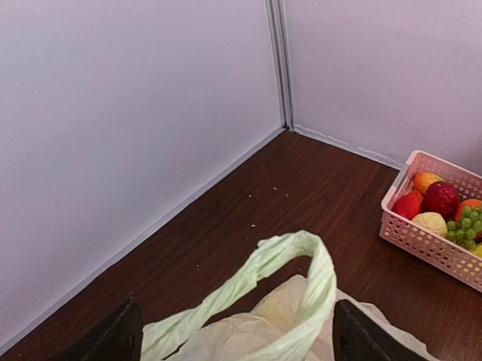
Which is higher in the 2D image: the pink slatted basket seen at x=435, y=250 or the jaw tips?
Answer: the pink slatted basket seen at x=435, y=250
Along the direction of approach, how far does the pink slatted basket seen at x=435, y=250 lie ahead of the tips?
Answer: 0.208 metres
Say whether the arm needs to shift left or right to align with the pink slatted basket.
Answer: right
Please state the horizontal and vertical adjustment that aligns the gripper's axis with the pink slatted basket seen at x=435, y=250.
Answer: right 0.325 metres, then down 0.167 metres
